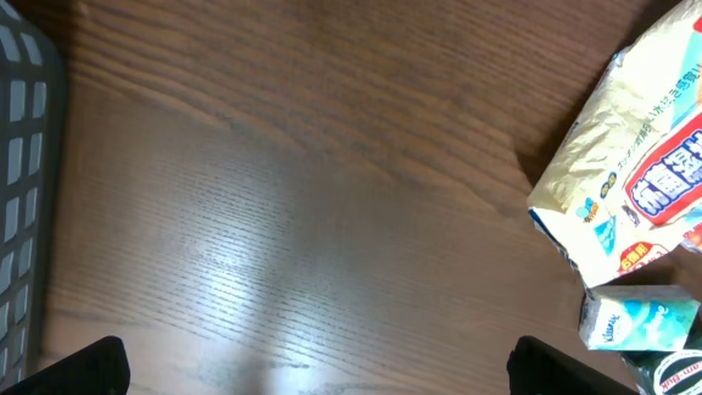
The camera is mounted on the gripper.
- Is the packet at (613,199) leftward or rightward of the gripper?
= right
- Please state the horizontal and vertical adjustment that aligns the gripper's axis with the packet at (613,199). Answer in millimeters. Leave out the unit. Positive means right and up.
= [202, -31]
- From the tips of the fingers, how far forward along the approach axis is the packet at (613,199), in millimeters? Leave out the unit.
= 173
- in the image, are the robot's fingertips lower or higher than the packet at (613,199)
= lower
